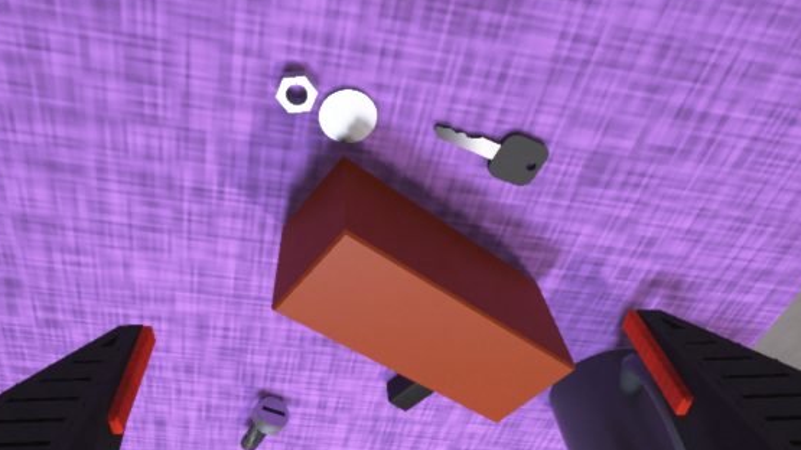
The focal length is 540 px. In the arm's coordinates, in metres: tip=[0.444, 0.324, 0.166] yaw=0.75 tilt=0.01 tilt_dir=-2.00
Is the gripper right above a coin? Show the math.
Coin: at (348, 116)
Where the gripper would land: (367, 117)
Gap right in the image ≈ -0.007 m
Gap up in the image ≈ 0.000 m
Image right, in the arm's axes = (cos(yaw), sin(yaw)) = (cos(0.75), sin(0.75)) = (0.732, 0.682)
Image up, in the arm's axes = (-sin(yaw), cos(yaw)) = (-0.682, 0.732)
Move = gap right × image right + gap up × image up = -0.007 × (0.732, 0.682) + 0.000 × (-0.682, 0.732) = (-0.005, -0.005) m
New position = tip + move = (0.444, 0.324) + (-0.005, -0.005) = (0.439, 0.319) m
Distance to move = √((-0.005)² + (-0.005)²) = 0.007 m
Lined up (within 0.02 m)? 0.007 < 0.02, so yes
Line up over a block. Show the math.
Block: at (416, 296)
Where the gripper would land: (367, 117)
Gap right in the image ≈ 0.015 m
Gap up in the image ≈ -0.045 m
Image right, in the arm's axes = (cos(yaw), sin(yaw)) = (cos(0.75), sin(0.75)) = (0.732, 0.682)
Image up, in the arm's axes = (-sin(yaw), cos(yaw)) = (-0.682, 0.732)
Move = gap right × image right + gap up × image up = 0.015 × (0.732, 0.682) + (-0.045) × (-0.682, 0.732) = (0.042, -0.023) m
New position = tip + move = (0.444, 0.324) + (0.042, -0.023) = (0.486, 0.301) m
Distance to move = √(0.042² + (-0.023)²) = 0.048 m
Lined up before the move (within 0.02 m)? 0.048 ≥ 0.02, so no
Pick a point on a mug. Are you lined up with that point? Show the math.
Mug: at (625, 434)
Where the gripper would land: (367, 117)
Gap right in the image ≈ 0.115 m
Gap up in the image ≈ -0.140 m
Image right, in the arm's axes = (cos(yaw), sin(yaw)) = (cos(0.75), sin(0.75)) = (0.732, 0.682)
Image up, in the arm's axes = (-sin(yaw), cos(yaw)) = (-0.682, 0.732)
Move = gap right × image right + gap up × image up = 0.115 × (0.732, 0.682) + (-0.140) × (-0.682, 0.732) = (0.180, -0.024) m
New position = tip + move = (0.444, 0.324) + (0.180, -0.024) = (0.624, 0.300) m
Distance to move = √(0.180² + (-0.024)²) = 0.182 m
Lined up (within 0.02 m)? 0.182 ≥ 0.02, so no
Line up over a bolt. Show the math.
Bolt: at (264, 421)
Where the gripper would land: (367, 117)
Gap right in the image ≈ -0.053 m
Gap up in the image ≈ -0.162 m
Image right, in the arm's axes = (cos(yaw), sin(yaw)) = (cos(0.75), sin(0.75)) = (0.732, 0.682)
Image up, in the arm's axes = (-sin(yaw), cos(yaw)) = (-0.682, 0.732)
Move = gap right × image right + gap up × image up = -0.053 × (0.732, 0.682) + (-0.162) × (-0.682, 0.732) = (0.072, -0.155) m
New position = tip + move = (0.444, 0.324) + (0.072, -0.155) = (0.516, 0.169) m
Distance to move = √(0.072² + (-0.155)²) = 0.171 m
Lined up before the move (within 0.02 m)? 0.171 ≥ 0.02, so no
